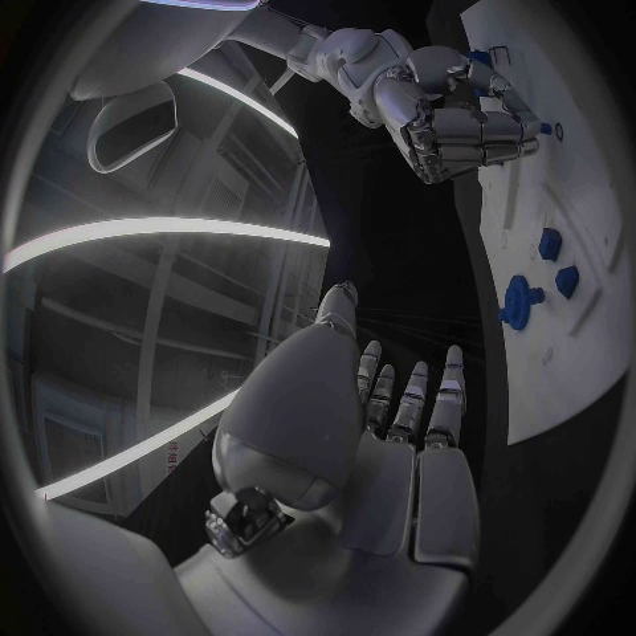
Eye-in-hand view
distance from camera to the point at (232, 196): 7 ft.
camera depth of the point at (196, 247): 6 ft.
the point at (192, 247) distance from viewpoint: 6 ft.
the point at (175, 265) distance from viewpoint: 5 ft.
